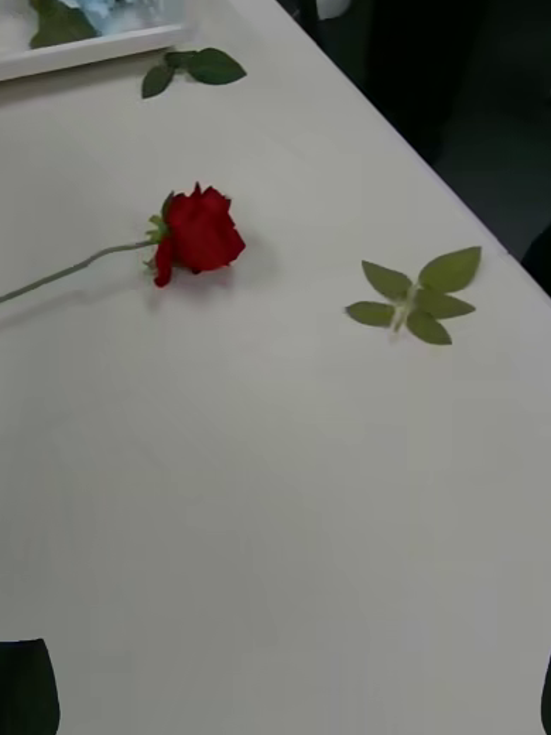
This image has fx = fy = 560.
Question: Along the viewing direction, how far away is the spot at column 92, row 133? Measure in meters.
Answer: 0.641

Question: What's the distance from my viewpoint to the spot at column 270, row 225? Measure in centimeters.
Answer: 57.6

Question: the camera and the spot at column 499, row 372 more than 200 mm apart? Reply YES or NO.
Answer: YES.

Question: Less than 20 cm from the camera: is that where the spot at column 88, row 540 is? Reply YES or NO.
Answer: NO.

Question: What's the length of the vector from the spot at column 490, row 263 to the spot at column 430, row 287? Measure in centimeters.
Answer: 7.8

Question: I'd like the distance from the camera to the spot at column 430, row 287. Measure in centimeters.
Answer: 53.9

